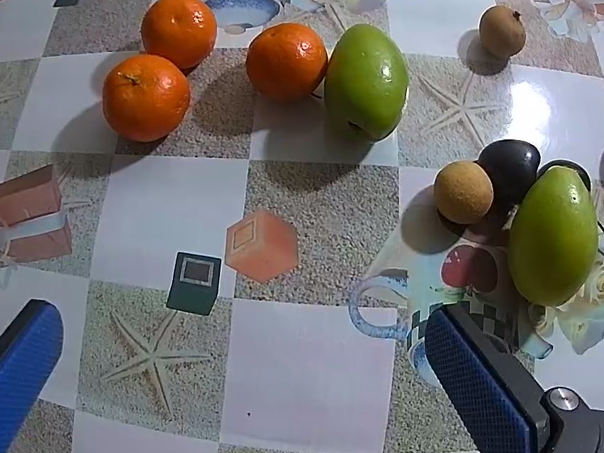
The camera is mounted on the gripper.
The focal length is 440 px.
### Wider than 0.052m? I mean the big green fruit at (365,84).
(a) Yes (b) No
b

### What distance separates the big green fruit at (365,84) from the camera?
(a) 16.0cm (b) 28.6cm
a

